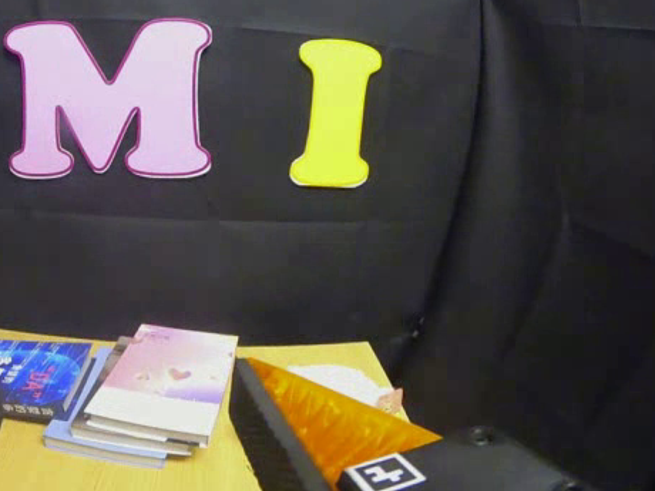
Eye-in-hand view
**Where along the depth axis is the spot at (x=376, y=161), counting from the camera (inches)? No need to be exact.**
36 in

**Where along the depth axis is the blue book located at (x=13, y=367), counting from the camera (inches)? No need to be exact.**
21 in

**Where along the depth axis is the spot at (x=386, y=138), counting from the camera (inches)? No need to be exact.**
36 in

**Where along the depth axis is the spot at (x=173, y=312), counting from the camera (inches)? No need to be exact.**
34 in

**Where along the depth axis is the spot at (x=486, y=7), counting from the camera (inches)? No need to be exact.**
35 in

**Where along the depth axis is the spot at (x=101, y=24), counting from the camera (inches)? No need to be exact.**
25 in

